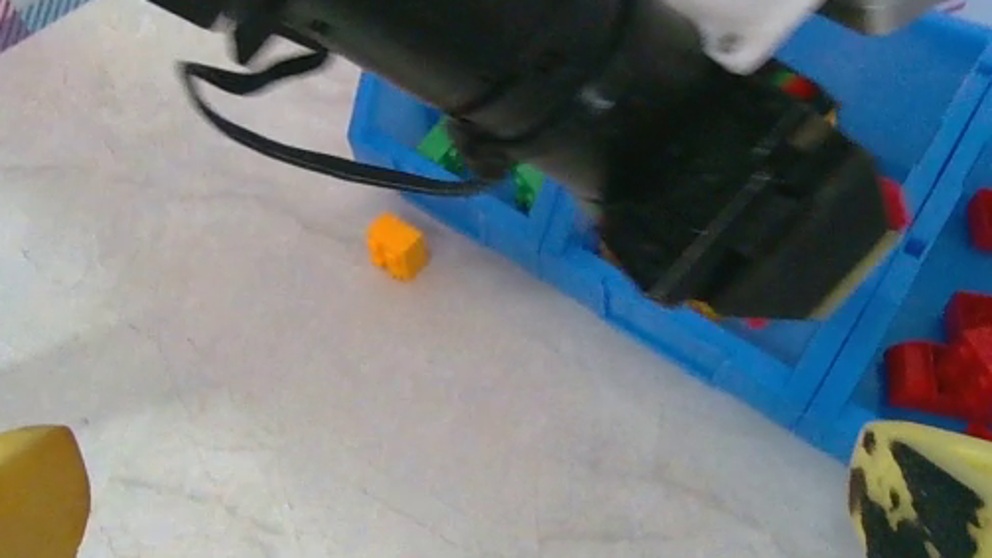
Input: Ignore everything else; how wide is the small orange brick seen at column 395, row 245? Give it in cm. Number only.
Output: 4.1
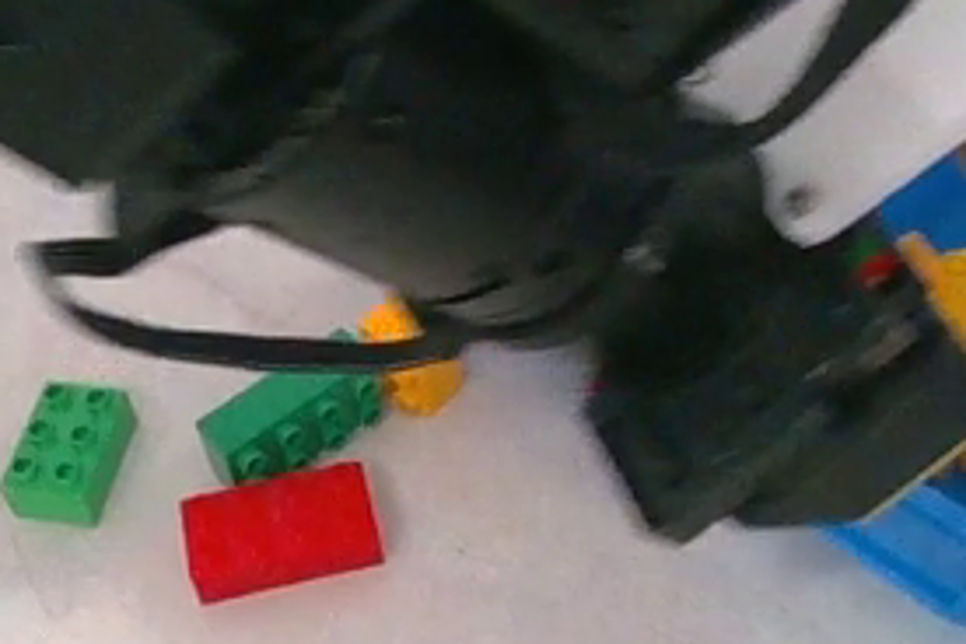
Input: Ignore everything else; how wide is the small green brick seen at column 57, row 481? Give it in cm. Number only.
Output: 3.6
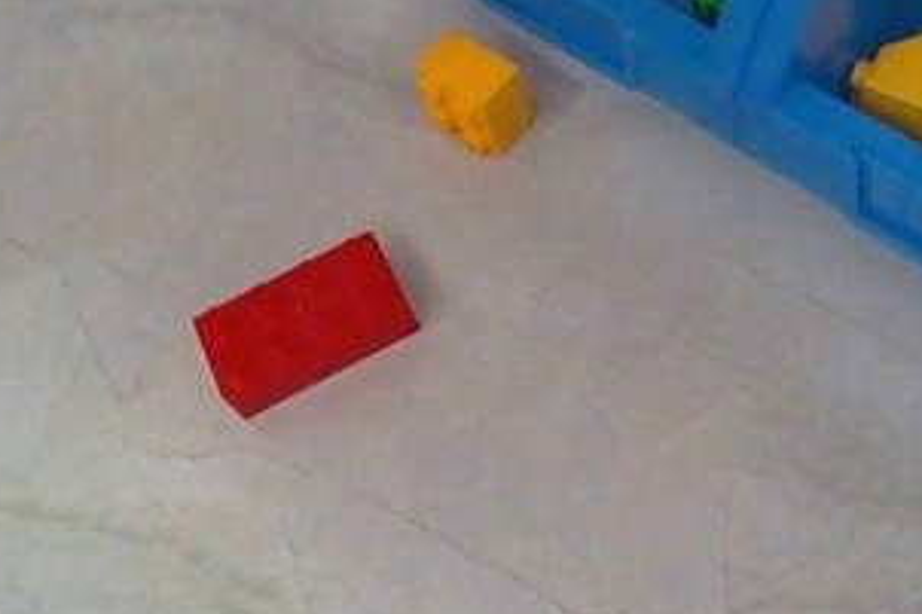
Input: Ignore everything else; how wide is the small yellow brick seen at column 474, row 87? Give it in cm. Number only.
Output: 4.1
